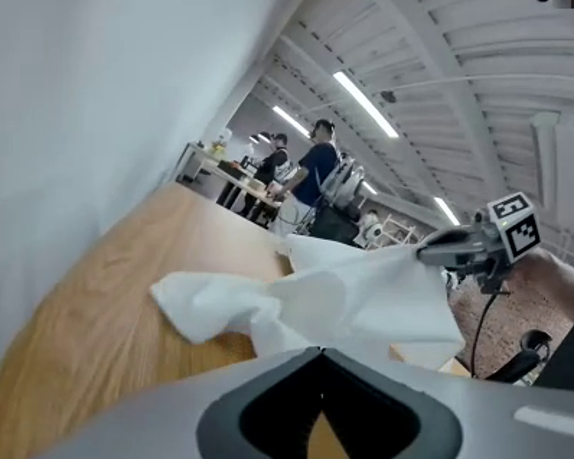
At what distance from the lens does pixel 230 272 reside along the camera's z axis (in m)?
0.44

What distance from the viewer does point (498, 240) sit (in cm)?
23.2

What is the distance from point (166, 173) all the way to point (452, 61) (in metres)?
3.38

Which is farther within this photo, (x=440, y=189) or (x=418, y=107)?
(x=440, y=189)

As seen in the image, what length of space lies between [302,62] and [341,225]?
330.0cm

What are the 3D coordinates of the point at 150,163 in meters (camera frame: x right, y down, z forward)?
(-1.109, -0.535, 1.633)

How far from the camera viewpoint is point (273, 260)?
632mm

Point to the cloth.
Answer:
(305,296)

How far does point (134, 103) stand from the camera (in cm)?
79.2

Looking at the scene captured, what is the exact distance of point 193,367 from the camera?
20.6cm

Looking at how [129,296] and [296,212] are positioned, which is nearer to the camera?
[129,296]

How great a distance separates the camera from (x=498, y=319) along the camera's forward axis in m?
2.98

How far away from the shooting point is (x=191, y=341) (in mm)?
233

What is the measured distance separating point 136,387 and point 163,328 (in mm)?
82

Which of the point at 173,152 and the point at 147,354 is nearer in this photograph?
the point at 147,354

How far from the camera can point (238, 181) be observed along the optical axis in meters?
2.07

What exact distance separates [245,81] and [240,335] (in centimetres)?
464.5

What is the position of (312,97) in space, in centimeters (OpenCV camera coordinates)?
(49.1, -294.4, 444.3)
